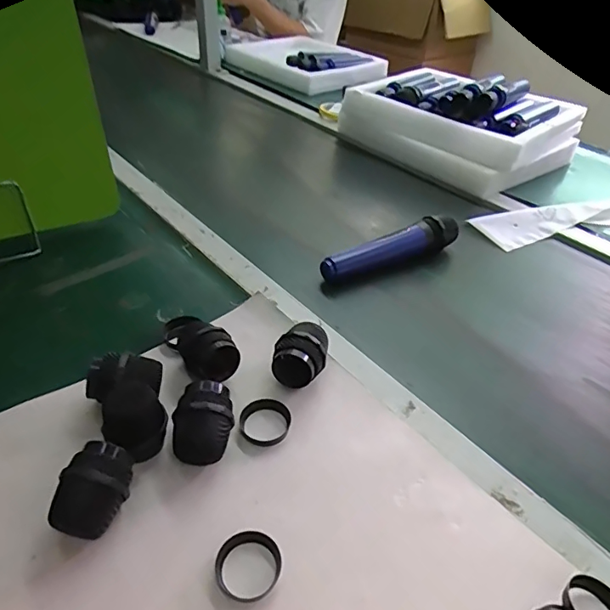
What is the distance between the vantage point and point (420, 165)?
89.5cm

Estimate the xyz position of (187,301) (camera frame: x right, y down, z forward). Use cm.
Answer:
(-13.5, -0.4, 56.5)

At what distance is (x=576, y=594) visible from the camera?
328mm

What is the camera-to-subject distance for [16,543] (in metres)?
0.35

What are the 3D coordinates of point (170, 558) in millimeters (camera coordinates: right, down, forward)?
(-92, 174, 337)

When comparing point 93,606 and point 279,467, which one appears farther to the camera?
point 279,467

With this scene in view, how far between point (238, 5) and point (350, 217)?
1.01 meters

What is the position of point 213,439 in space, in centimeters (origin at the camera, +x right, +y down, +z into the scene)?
(-7.2, 10.6, 38.7)

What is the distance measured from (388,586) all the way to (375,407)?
0.15 meters

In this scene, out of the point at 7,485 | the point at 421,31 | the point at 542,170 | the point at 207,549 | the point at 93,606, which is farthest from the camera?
the point at 421,31

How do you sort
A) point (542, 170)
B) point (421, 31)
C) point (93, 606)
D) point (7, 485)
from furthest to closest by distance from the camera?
point (421, 31) → point (542, 170) → point (7, 485) → point (93, 606)

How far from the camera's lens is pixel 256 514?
1.215 feet

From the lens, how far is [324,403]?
45.5 centimetres

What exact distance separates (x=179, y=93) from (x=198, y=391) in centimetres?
95.3

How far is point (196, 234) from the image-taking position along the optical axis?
675 millimetres

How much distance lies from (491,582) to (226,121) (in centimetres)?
119.9

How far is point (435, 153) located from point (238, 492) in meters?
0.69

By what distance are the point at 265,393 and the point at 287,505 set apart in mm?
109

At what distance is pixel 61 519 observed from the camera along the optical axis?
34.3 centimetres

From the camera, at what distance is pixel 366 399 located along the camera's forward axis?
1.500ft

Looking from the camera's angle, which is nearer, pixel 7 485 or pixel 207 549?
pixel 207 549

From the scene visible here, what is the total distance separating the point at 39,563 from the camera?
1.116 ft

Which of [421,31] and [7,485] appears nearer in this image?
[7,485]
